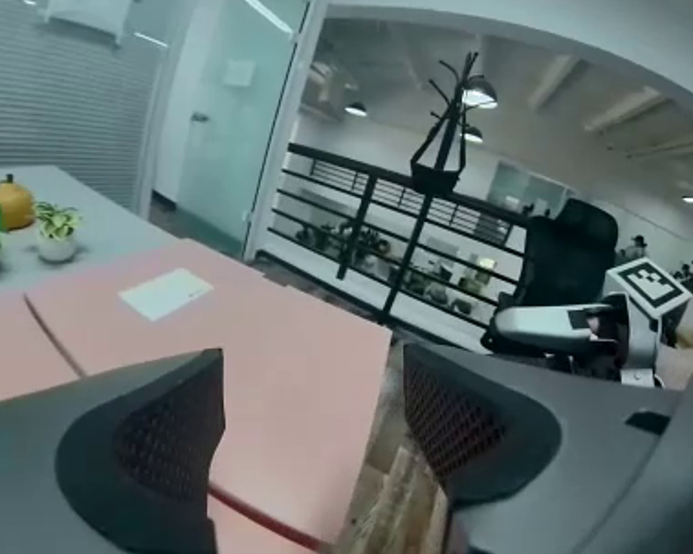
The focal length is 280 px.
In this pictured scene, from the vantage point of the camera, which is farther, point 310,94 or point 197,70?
point 310,94

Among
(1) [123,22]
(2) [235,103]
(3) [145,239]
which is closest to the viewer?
(3) [145,239]

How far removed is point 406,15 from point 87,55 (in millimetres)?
1985

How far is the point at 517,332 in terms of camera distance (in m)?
0.20

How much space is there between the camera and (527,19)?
1.12 m

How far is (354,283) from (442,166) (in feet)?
3.63

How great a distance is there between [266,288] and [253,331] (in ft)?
0.27

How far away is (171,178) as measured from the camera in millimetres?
2274

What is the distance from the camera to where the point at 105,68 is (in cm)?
64.3

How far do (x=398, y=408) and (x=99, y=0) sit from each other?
215.5 cm

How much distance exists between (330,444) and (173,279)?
23.2 centimetres

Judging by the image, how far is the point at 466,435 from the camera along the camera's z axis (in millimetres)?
70

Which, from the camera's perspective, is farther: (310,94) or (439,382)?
(310,94)

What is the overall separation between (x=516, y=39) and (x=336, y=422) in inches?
90.74

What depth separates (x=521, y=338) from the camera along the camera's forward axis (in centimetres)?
20.2

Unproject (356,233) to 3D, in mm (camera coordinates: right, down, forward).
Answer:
(76, -312, 2020)

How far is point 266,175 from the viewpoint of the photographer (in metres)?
1.89

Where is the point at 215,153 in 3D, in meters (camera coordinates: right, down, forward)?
(-1.088, -1.000, 1.975)

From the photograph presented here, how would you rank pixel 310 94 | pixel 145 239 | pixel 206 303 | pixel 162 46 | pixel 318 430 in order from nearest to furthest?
pixel 318 430, pixel 206 303, pixel 145 239, pixel 162 46, pixel 310 94

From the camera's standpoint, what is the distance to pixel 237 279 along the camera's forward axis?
32.7 cm

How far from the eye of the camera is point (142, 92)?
839 mm

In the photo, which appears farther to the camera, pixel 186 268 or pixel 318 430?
pixel 186 268

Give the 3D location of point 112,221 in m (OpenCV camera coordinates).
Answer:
(-0.469, -0.092, 0.439)
